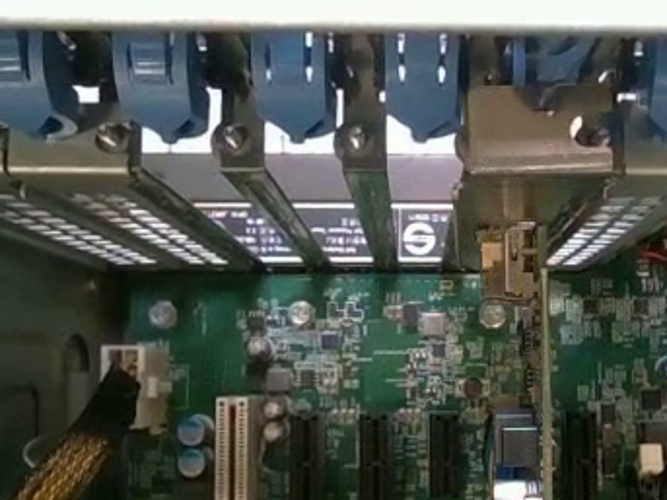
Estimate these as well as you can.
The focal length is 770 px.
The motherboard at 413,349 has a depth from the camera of 23.4 cm.
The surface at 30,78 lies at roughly 12.3 cm from the camera.
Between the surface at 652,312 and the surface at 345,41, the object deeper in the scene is the surface at 652,312.
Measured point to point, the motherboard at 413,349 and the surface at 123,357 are 8.3 cm apart.
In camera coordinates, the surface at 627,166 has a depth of 12.5 cm.
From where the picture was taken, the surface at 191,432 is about 23.0 cm away.
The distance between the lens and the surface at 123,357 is 21.7 cm.
